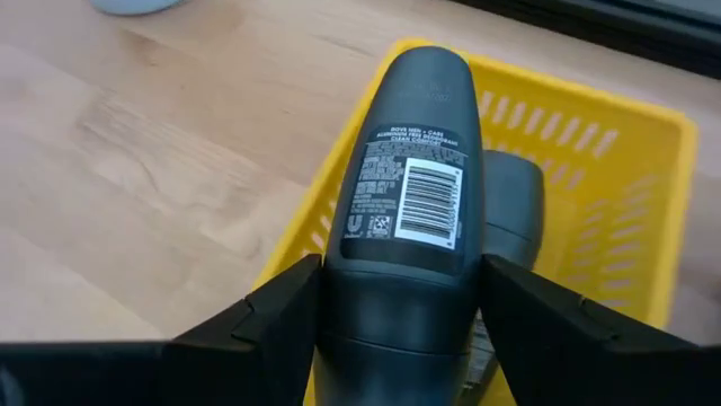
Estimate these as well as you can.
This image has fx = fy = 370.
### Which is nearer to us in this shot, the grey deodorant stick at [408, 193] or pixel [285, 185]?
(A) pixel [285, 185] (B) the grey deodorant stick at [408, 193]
B

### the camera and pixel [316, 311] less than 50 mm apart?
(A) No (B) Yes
A

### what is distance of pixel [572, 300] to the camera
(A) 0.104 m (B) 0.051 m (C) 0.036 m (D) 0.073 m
D

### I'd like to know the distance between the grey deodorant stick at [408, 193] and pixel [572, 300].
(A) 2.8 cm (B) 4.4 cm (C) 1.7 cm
B

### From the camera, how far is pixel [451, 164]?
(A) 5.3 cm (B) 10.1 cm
B

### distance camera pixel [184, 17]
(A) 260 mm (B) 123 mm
A

